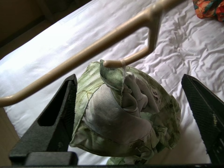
The spot at (x=35, y=39) is at a depth of 0.692 m.
The spot at (x=28, y=44) sits 0.686 m from the camera.
Of the two, the spot at (x=59, y=31) and the spot at (x=183, y=110), the one nearest the camera is the spot at (x=183, y=110).
distance from the spot at (x=33, y=100) to the spot at (x=183, y=110) is roughly 0.577 m
The spot at (x=165, y=51) appears at a camera distance of 0.634 m.
